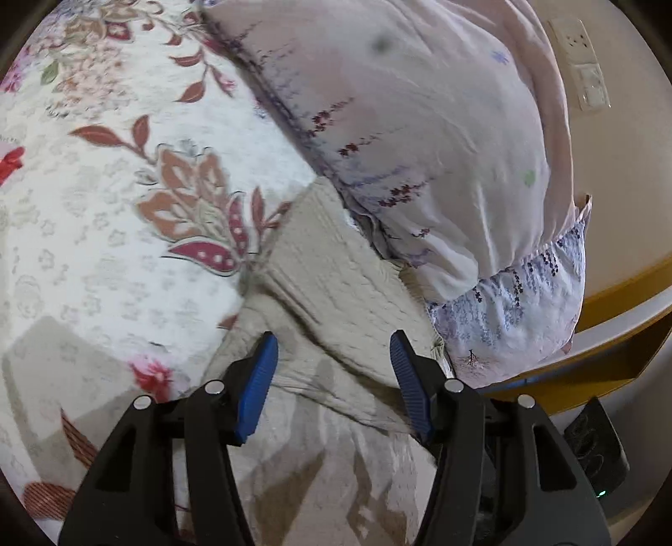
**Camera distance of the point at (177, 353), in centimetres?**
8.8 centimetres

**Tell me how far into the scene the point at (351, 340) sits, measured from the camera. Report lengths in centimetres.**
18.7 centimetres

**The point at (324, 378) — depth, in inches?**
6.1 inches

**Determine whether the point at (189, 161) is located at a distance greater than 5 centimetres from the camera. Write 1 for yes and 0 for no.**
1

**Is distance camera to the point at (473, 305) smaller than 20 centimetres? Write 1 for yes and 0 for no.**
0

